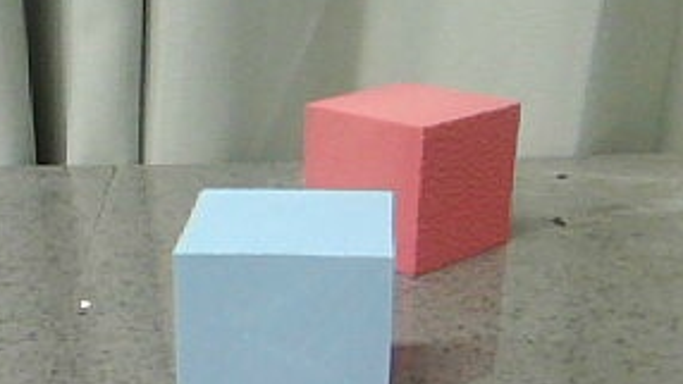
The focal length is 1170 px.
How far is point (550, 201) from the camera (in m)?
0.55
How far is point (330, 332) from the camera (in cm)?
31.9
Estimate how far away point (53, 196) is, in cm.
57.5
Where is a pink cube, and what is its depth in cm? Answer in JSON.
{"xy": [426, 144], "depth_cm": 44.1}
